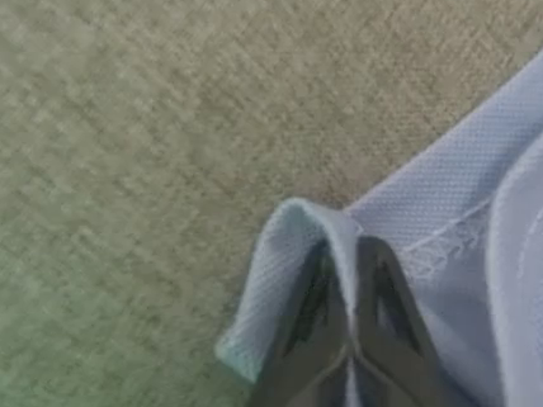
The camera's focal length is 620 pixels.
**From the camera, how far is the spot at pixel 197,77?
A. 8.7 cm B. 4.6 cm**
A

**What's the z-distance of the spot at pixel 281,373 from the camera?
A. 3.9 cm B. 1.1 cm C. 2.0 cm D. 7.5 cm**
D

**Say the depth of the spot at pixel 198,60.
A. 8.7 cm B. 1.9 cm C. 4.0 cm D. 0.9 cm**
A

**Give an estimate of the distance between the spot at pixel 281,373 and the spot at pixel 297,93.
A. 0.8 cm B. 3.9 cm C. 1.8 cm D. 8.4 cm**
B

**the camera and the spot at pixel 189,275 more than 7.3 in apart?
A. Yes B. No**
B

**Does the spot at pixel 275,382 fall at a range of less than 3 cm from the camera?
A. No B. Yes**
A

